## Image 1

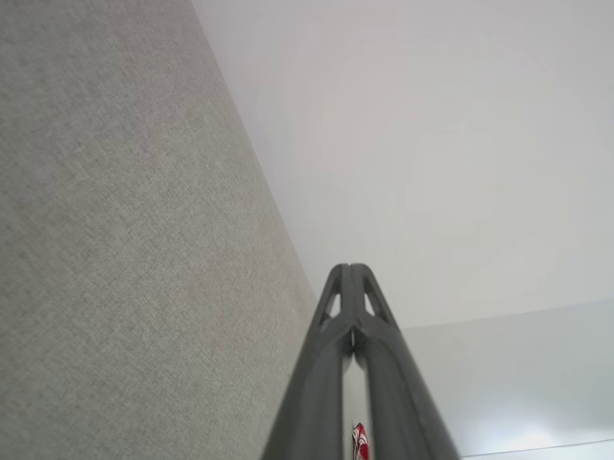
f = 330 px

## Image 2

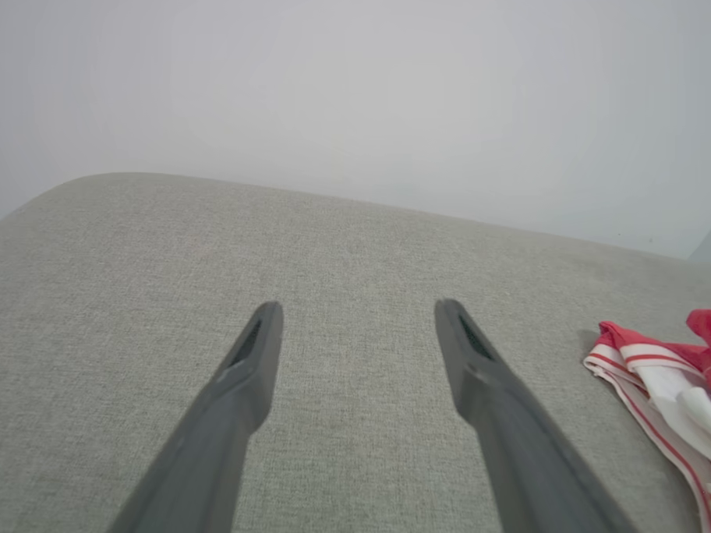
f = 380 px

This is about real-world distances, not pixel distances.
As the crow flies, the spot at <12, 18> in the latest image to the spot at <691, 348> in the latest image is 79.9cm.
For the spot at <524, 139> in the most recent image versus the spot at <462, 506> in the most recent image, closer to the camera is the spot at <462, 506> in the most recent image.
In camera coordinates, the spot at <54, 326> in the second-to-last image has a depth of 15.1cm.
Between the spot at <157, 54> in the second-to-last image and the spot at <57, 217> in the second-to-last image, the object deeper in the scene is the spot at <157, 54> in the second-to-last image.
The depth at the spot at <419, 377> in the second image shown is 23.9cm.
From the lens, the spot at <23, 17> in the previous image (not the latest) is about 15.7cm away.
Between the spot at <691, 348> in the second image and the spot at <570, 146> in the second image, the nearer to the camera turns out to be the spot at <691, 348> in the second image.
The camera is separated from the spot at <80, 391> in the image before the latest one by 15.7cm.
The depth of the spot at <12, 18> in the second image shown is 45.8cm.
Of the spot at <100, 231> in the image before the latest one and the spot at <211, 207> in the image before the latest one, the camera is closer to the spot at <100, 231> in the image before the latest one.
